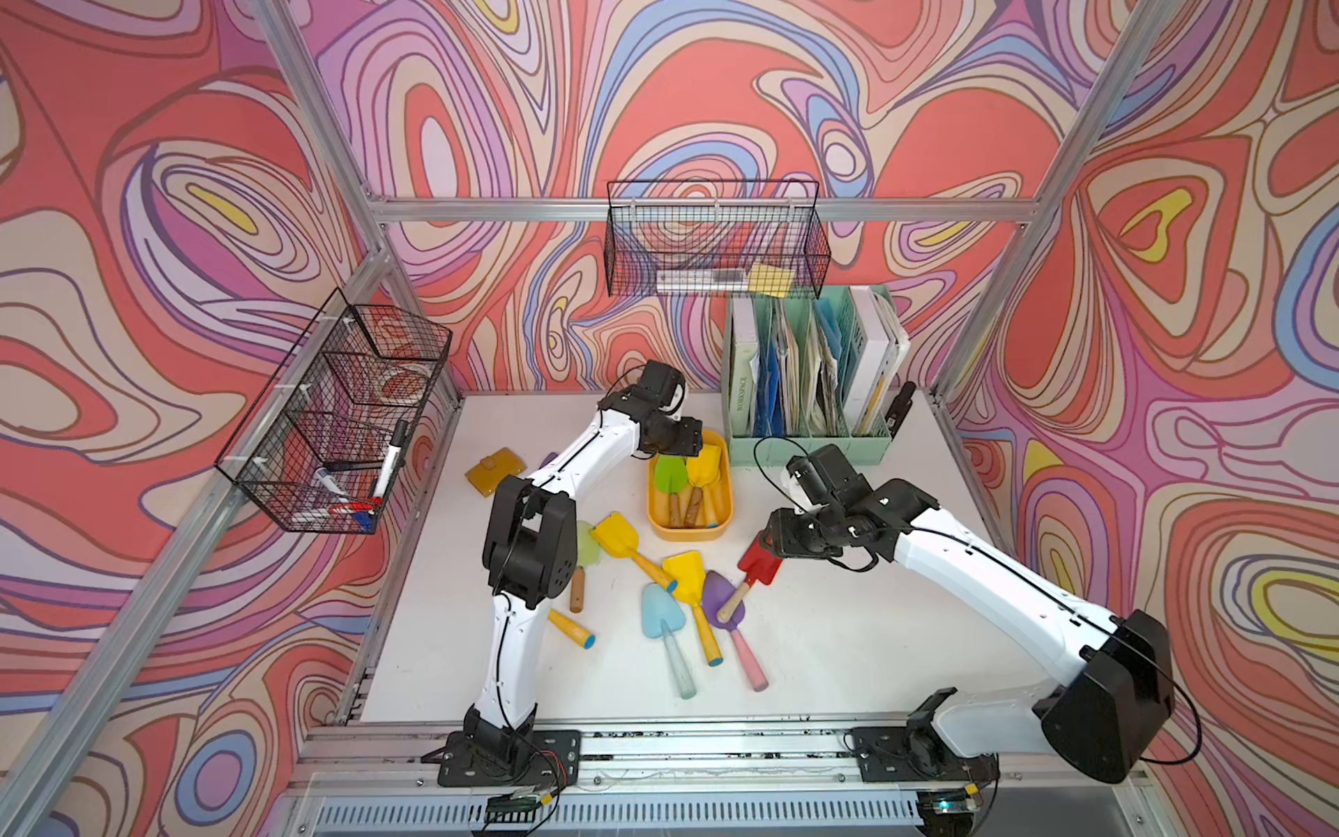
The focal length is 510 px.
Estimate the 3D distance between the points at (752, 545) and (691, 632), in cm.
19.6
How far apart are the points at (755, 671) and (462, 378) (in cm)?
92.4
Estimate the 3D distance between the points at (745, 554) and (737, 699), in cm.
24.8
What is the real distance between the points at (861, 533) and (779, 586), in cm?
40.1
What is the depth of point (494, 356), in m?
1.188
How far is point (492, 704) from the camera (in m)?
0.632
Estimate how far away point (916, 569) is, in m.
0.538
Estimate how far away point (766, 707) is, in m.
0.797
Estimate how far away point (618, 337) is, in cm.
115.7
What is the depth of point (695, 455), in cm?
88.6
